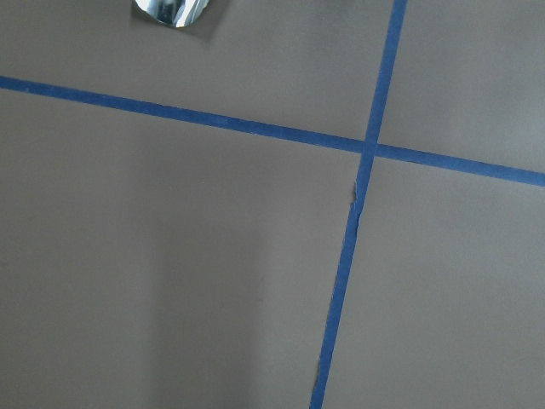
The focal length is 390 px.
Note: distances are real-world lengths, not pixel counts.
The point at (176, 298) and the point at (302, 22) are 247 millimetres apart.
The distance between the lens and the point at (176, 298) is 332 millimetres.
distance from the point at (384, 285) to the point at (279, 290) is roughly 85 millimetres
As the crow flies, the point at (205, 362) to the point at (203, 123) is 201 millimetres.
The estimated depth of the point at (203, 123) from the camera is 320 millimetres.
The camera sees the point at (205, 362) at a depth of 334 millimetres.
